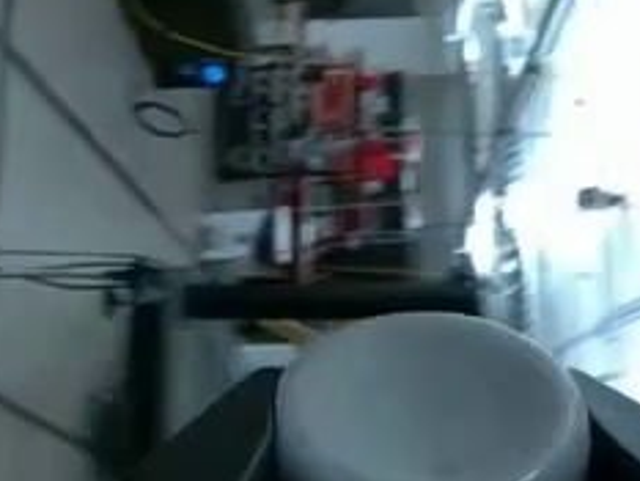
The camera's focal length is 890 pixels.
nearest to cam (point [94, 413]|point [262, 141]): point [94, 413]
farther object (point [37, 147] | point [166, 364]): point [37, 147]
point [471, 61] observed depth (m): 6.10
